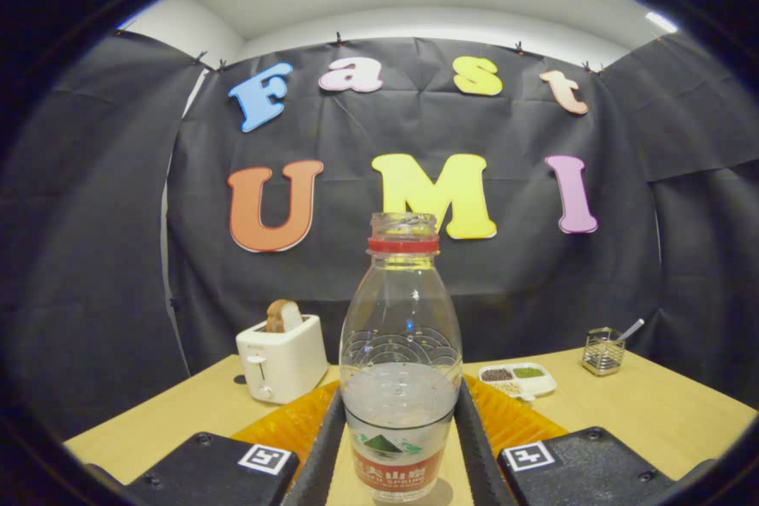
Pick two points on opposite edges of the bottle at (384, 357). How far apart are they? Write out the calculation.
Real size ≈ 5.0 cm
Opposite edges: (340, 360), (461, 354)
Size in pixels = √((461 − 340)² + (360 − 354)²) = 121 px
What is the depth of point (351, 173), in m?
0.765
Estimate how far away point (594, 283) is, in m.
0.785
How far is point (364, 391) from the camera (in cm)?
10.2
